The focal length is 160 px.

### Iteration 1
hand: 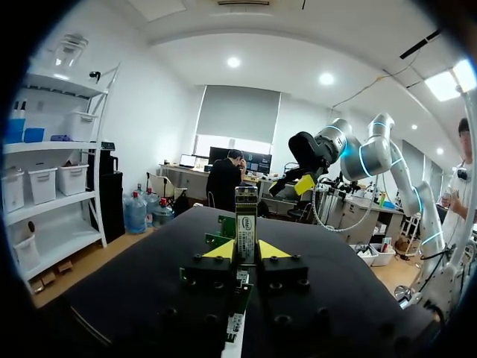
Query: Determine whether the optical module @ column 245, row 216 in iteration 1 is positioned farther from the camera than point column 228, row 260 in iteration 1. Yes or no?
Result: Yes.
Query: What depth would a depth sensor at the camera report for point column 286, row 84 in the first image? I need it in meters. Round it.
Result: 2.4 m.

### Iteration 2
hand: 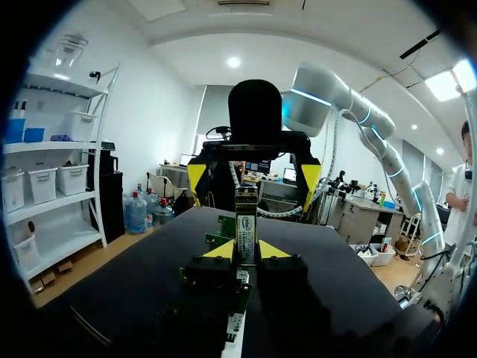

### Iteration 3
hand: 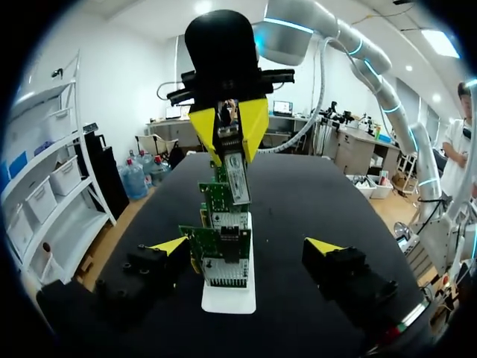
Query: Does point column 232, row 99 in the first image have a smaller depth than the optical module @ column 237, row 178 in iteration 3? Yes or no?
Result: No.

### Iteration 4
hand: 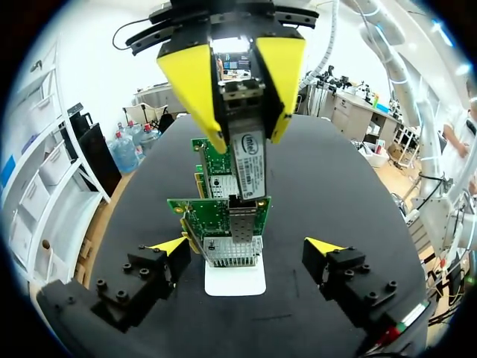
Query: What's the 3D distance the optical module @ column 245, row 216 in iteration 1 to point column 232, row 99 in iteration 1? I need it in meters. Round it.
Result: 3.4 m.
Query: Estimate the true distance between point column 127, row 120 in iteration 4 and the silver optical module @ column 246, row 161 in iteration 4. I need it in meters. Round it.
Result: 2.5 m.
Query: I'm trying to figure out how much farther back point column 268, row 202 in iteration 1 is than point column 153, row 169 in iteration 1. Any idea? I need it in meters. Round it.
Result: 0.5 m.
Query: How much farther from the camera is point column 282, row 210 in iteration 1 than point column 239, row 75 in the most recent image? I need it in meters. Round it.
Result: 0.8 m.
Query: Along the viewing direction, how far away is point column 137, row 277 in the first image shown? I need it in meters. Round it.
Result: 0.2 m.
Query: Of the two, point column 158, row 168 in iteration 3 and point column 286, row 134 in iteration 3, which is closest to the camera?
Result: Point column 158, row 168 in iteration 3.
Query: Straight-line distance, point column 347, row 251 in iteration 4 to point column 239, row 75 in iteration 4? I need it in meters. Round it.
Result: 2.6 m.
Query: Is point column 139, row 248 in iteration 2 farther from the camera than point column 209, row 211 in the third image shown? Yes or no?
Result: Yes.
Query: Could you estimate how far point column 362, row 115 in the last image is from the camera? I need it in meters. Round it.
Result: 1.4 m.
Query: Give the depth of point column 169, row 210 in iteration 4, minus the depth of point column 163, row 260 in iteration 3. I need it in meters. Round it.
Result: 0.2 m.
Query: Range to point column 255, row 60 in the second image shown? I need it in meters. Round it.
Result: 1.8 m.
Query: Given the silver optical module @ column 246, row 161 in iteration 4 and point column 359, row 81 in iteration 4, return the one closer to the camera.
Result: The silver optical module @ column 246, row 161 in iteration 4.
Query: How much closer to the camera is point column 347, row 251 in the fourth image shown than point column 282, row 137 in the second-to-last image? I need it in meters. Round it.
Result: 2.6 m.
